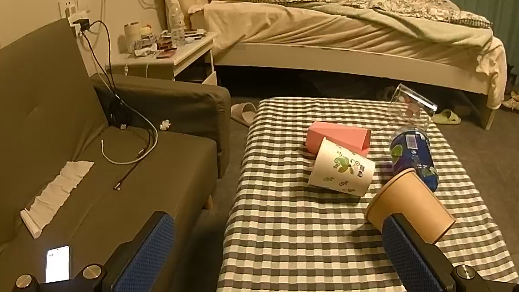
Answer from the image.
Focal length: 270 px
Putting the brown paper cup seen at column 405, row 195 and the phone in a lunchbox without changing their sideways order in the image, on which side does the phone end up: left or right?
[a] left
[b] right
a
If the phone were moved slightly rightward in the frame, would it get farther from the brown paper cup seen at column 405, row 195 in the image?
[a] no
[b] yes
a
Starting a slow upward pan at the bottom of the picture, which would a viewer see before the other: the phone or the brown paper cup seen at column 405, row 195?
[a] the phone
[b] the brown paper cup
a
Rejecting the object shown lower in the frame, which of the brown paper cup seen at column 405, row 195 or the phone would be chosen?
[a] the brown paper cup
[b] the phone
a
